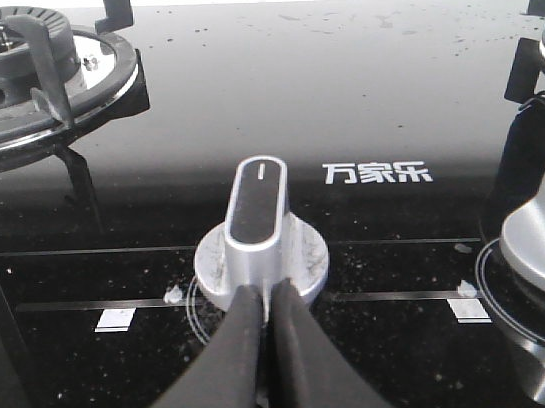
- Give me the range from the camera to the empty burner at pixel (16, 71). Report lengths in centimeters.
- Looks like 27.6 centimeters.
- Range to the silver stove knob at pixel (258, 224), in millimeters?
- Somewhere near 138 millimeters.
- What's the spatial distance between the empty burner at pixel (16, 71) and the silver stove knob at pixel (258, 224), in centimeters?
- Approximately 21.3 centimeters.
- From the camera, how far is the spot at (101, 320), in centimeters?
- About 16.6 centimeters from the camera.
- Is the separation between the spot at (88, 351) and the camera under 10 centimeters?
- no
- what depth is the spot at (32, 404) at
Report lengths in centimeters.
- I'd estimate 14.3 centimeters.
